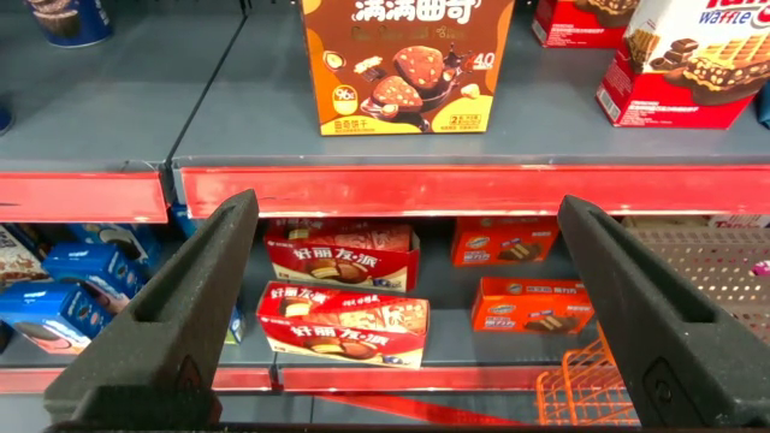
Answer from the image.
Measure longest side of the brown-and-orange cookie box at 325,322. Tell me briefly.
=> About 22.1 centimeters, I think.
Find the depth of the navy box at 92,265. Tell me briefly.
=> Depth: 53.2 centimeters.
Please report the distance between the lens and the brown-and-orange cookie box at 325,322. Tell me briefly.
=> About 50.2 centimeters.
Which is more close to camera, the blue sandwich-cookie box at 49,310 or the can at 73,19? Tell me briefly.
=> That would be the can.
